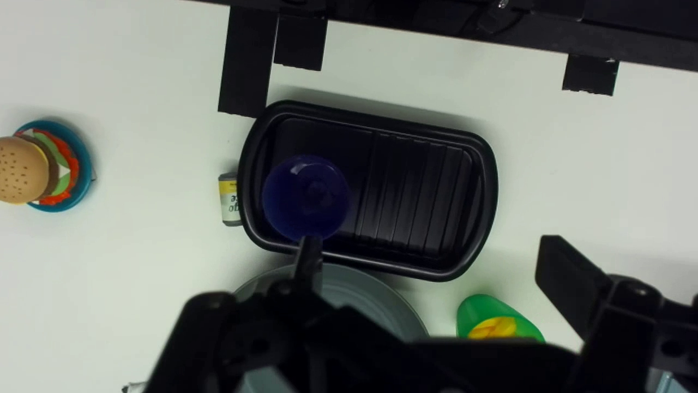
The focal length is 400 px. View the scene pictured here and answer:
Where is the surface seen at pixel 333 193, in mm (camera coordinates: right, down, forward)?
(-16, -4, 373)

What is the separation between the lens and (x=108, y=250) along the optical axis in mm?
466

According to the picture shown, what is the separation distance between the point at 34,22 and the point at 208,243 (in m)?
0.299

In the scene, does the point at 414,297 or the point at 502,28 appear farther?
the point at 414,297

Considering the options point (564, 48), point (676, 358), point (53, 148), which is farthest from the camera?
point (53, 148)

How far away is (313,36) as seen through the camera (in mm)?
413

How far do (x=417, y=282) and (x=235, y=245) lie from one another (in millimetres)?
208

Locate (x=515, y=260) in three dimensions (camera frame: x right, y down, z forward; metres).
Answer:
(0.176, 0.067, 0.427)

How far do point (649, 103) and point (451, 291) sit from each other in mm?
270

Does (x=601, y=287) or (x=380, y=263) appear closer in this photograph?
(x=601, y=287)

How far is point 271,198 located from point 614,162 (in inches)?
13.44

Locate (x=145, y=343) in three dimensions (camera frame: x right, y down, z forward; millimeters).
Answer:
(-243, 173, 475)

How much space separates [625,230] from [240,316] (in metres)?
0.437

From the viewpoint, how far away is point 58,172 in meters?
0.419

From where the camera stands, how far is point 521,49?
1.287ft

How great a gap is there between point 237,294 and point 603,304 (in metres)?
0.395

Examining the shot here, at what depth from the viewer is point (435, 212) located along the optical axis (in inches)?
16.61

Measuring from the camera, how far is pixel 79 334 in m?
0.481

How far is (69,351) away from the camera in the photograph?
1.592ft

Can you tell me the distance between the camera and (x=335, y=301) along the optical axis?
1.462 feet

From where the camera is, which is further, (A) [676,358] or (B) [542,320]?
(B) [542,320]

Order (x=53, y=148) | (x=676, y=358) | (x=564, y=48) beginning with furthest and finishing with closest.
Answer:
(x=53, y=148) > (x=564, y=48) > (x=676, y=358)

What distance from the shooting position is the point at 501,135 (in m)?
0.406
